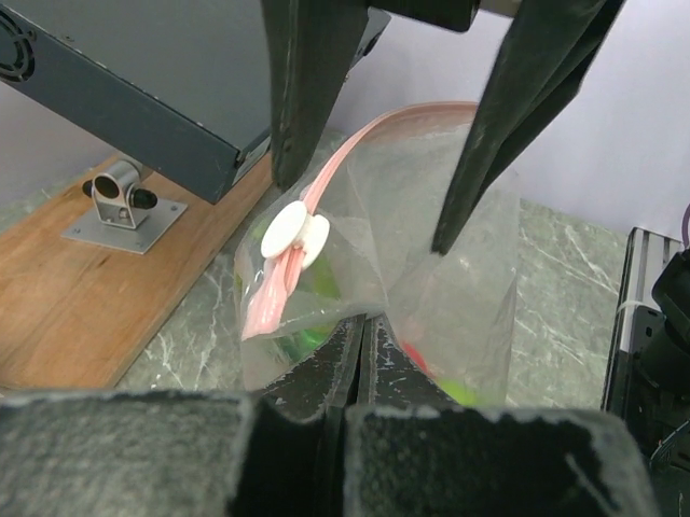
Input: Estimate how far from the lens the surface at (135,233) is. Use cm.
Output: Looks like 55.2 cm.
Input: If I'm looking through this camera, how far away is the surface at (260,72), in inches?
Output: Close to 12.4 in.
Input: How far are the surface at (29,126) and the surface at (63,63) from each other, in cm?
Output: Roughly 42.7 cm.
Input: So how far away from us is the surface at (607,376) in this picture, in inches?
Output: The depth is 17.7 in.
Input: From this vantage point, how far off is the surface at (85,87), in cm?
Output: Depth: 25.2 cm.
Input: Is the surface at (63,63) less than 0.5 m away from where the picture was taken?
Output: Yes
